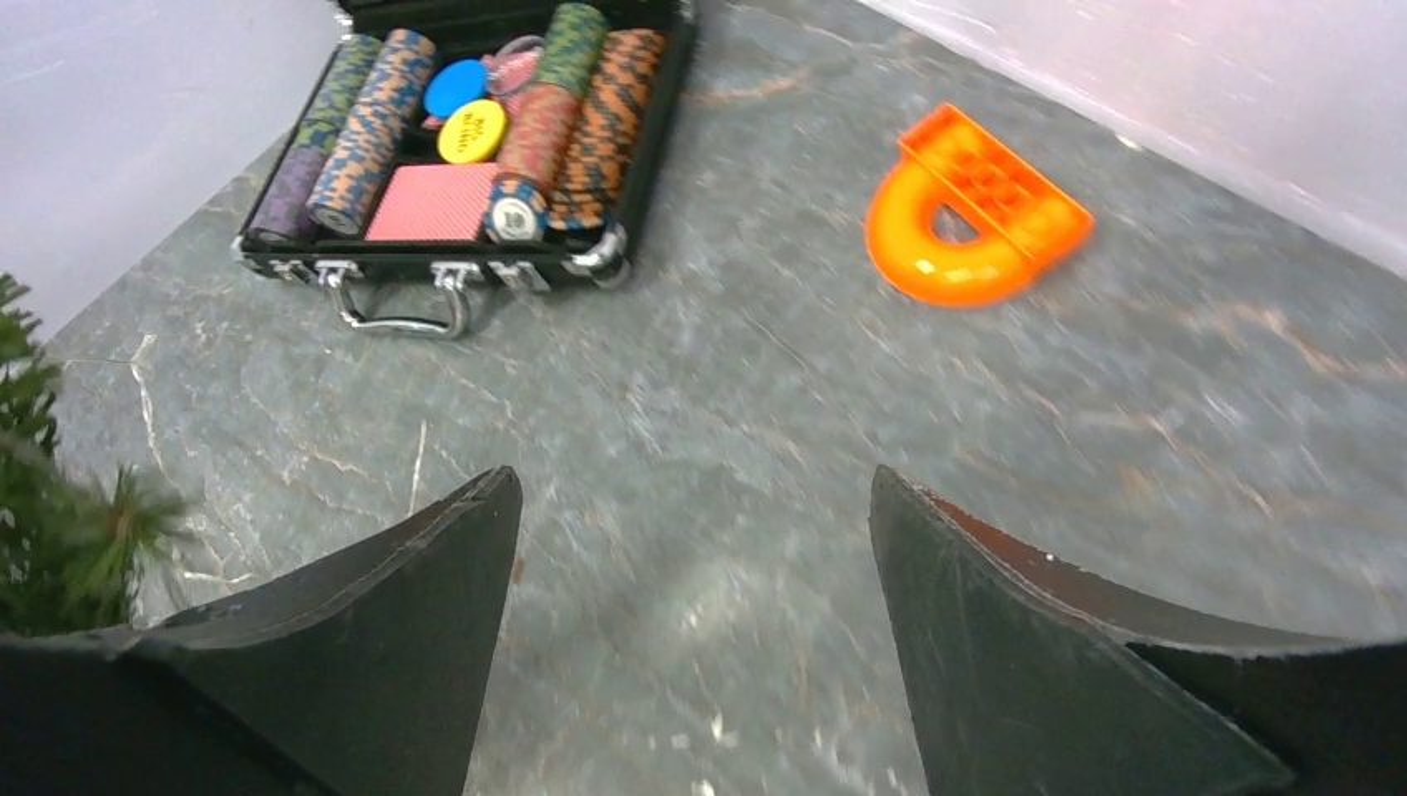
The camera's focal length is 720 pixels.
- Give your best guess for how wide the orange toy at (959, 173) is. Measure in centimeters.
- That'd be about 8.9 centimeters.
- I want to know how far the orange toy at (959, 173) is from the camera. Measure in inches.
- The depth is 13.7 inches.
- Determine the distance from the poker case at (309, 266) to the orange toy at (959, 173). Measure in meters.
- I get 0.398 meters.
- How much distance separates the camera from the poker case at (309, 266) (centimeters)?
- The poker case at (309, 266) sits about 46.3 centimeters away.
